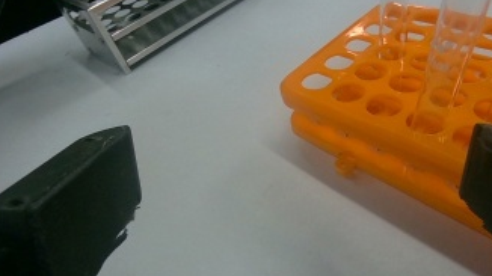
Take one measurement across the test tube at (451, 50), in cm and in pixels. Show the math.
Actual size: about 1.5 cm
Edges: (432, 44), (470, 56)
Size in the image = sqrt((470 - 432)^2 + (56 - 44)^2) = 40 px
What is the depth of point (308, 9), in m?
0.370
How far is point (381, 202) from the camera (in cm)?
18.6
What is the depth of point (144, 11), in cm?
34.0
